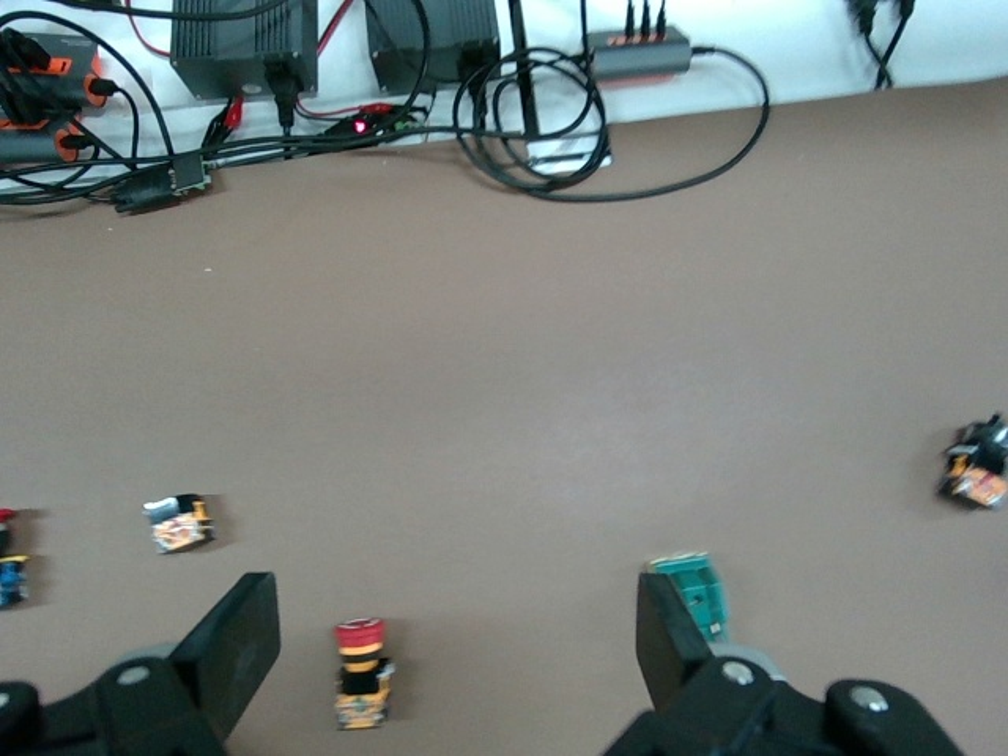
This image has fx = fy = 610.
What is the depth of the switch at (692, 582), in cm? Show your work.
True size ≈ 6.4 cm
Edge pixels: (669, 556), (728, 621)
Size in the image = √((728 − 669)² + (621 − 556)²) = 88 px
Distance = focal length × true size ÷ size in the image = 610 × 6.4 ÷ 88 = 44.4 cm
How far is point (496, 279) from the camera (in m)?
0.553
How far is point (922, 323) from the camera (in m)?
0.542
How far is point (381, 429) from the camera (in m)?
0.526
